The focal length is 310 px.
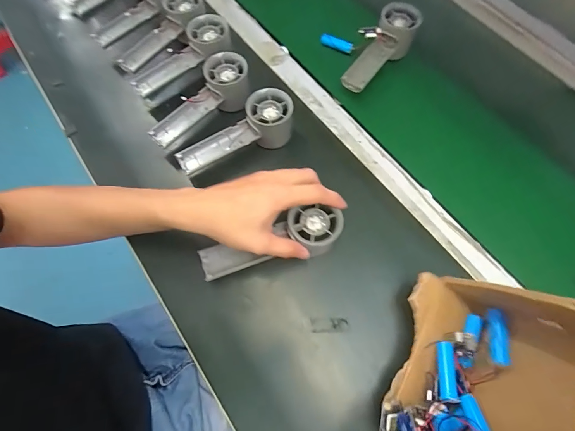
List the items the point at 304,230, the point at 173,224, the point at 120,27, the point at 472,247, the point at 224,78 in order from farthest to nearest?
the point at 120,27 > the point at 224,78 > the point at 472,247 > the point at 304,230 > the point at 173,224

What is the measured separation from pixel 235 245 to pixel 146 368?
0.30 metres

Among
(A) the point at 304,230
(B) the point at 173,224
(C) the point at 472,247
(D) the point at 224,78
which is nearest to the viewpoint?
(B) the point at 173,224

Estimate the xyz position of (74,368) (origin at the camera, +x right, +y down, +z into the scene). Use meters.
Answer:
(-0.308, 0.221, 0.445)

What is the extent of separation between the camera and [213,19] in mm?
430

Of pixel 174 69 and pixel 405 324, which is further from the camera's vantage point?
pixel 174 69

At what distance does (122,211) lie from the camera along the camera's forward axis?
31.3 centimetres

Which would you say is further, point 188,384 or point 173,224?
point 188,384

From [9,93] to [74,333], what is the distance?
138.0 cm

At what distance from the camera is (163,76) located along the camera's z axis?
17.01 inches

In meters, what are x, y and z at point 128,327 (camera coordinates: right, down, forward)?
(-0.247, 0.174, 0.477)

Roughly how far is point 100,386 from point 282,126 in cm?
45.2

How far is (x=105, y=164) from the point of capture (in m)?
0.41

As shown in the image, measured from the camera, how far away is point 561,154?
108.5 centimetres

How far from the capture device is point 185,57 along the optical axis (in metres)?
0.44

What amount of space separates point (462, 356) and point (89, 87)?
60.8 cm

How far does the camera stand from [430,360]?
0.980 ft

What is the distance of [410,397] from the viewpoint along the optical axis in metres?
0.29

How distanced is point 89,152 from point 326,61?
0.84 m

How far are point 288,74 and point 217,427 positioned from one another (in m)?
0.52

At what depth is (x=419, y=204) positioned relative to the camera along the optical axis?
0.39 metres

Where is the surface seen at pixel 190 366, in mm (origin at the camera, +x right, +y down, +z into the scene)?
(-145, 223, 457)

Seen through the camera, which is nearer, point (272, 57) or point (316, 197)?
point (316, 197)
